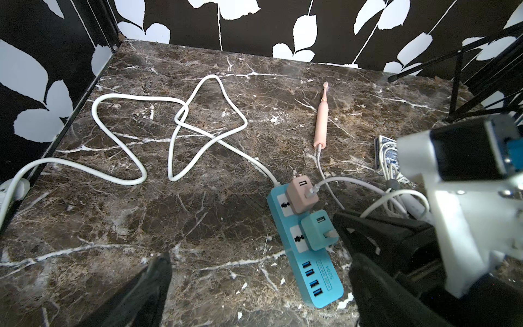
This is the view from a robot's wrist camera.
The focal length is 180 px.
### If the end effector wanted to touch the teal plastic power strip, how should it shift along each of its own axes? Tell me briefly.
You'd move 7.4 centimeters right, 15.1 centimeters down and 9.4 centimeters forward.

### Along the approach direction, how far is the teal cube adapter past the fingertips? Tell me briefly.
About 10.7 centimeters.

### quick check: the teal cube adapter left or right of the tool tip
Tell me briefly.
Pretty sure it's right.

